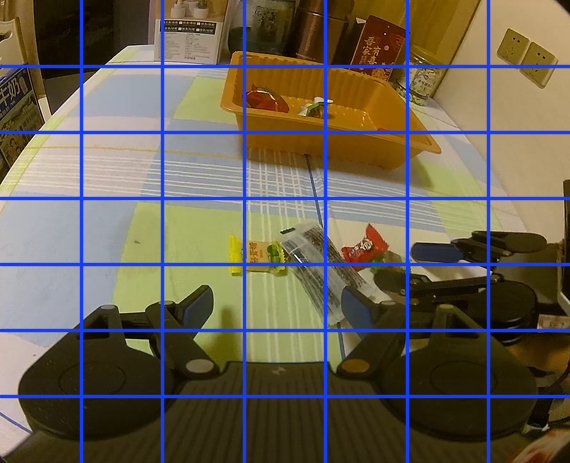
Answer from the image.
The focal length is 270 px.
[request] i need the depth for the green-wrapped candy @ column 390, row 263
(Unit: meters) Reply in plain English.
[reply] Roughly 0.220 m.
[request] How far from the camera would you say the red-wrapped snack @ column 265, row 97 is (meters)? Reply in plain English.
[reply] I'd say 0.334 m.
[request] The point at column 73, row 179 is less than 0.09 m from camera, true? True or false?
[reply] False
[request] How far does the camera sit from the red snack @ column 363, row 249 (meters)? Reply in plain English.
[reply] Maybe 0.225 m.
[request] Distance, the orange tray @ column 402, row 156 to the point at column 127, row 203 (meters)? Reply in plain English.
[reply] Best guess: 0.318 m.
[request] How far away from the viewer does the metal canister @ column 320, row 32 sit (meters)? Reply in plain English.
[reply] Looks like 0.421 m.
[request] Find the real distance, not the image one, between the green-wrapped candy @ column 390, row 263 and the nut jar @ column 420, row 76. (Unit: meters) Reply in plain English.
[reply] 0.528 m
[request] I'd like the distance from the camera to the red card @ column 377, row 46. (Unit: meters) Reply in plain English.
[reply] Estimated at 0.448 m.
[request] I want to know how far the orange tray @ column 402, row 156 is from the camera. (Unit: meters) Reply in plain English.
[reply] It's roughly 0.307 m from the lens.
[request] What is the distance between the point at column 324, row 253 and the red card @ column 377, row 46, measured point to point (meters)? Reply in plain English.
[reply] Best guess: 0.502 m.
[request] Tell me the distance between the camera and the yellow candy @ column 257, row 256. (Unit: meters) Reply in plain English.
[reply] 0.206 m from the camera.
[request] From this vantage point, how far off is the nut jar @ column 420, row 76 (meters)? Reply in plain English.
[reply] That's 0.493 m.
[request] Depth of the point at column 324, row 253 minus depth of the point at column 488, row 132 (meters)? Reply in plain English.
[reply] Roughly -0.249 m.
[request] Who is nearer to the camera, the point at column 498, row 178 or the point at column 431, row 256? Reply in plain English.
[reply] The point at column 431, row 256, it seems.
